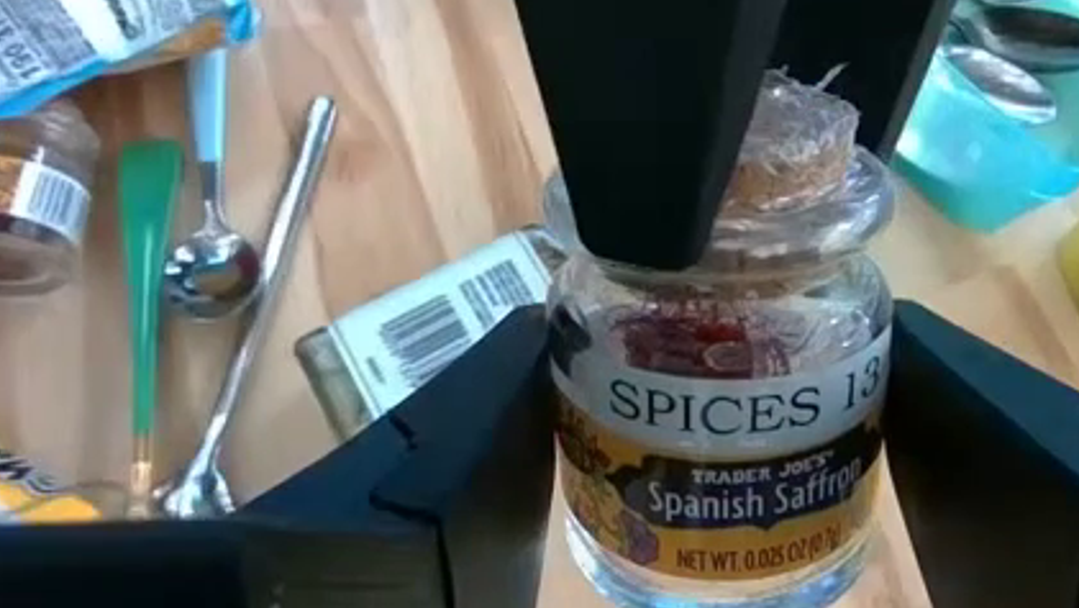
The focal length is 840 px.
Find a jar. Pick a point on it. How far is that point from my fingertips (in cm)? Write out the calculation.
Where the fingertips would meet: pixel (734, 350), depth ≈ 10.9 cm
Jar: pixel (721, 357), depth ≈ 8.2 cm
Ahead = object depth − fingertip depth = 8.2 − 10.9 = -2.7 cm
Right of the fingertips ≈ -0.4 cm
Down from the fingertips ≈ -0.4 cm
Straight-line distance = √(ahead² + right² + down²) = √((-2.7)² + (-0.4)² + (-0.4)²) = 2.8 cm
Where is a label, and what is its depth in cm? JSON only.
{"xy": [716, 468], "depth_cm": 8.5}
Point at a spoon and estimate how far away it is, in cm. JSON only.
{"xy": [214, 268], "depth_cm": 27.2}
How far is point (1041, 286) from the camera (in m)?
0.35
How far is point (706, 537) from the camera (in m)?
0.09
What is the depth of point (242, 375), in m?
0.26
